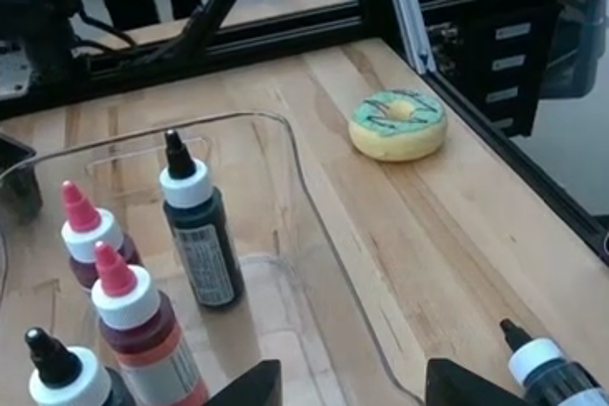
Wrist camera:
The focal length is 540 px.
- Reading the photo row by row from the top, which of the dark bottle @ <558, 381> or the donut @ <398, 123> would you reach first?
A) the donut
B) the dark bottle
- A
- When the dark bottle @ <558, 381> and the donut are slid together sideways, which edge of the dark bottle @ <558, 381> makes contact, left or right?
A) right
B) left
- B
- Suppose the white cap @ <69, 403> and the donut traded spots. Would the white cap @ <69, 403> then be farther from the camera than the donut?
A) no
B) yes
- B
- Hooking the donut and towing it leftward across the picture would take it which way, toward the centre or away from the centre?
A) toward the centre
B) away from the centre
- A
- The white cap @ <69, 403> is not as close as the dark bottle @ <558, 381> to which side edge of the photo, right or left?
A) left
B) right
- B
